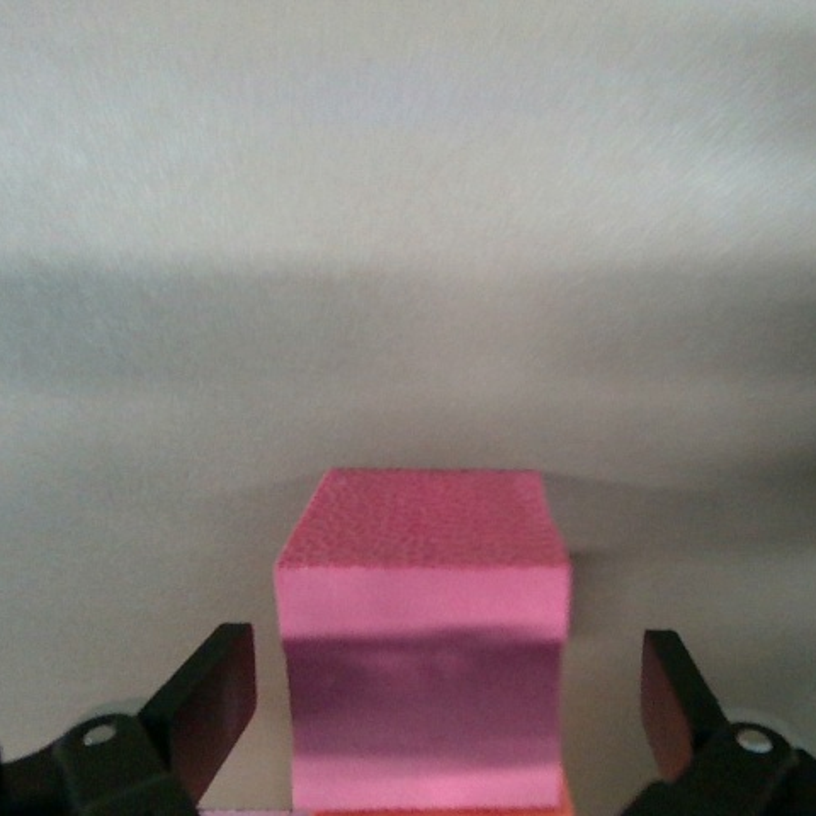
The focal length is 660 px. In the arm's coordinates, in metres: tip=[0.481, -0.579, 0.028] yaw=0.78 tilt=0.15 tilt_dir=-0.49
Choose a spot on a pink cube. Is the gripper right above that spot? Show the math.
Pink cube: pixel (427, 638)
Where the gripper would land: (450, 664)
Offset right in the picture ≈ -0.004 m
Offset up in the picture ≈ 0.025 m
Picture right, in the arm's axes = (cos(yaw), sin(yaw)) = (cos(0.78), sin(0.78)) = (0.711, 0.703)
Picture up, in the arm's axes = (-sin(yaw), cos(yaw)) = (-0.703, 0.711)
Move = offset right × picture right + offset up × picture up = -0.004 × (0.711, 0.703) + 0.025 × (-0.703, 0.711) = (-0.020, 0.015) m
Goal = tip + move = (0.481, -0.579) + (-0.020, 0.015) = (0.461, -0.564) m
Distance to move = √((-0.020)² + 0.015²) = 0.025 m
Lined up (within 0.02 m)? 0.025 ≥ 0.02, so no
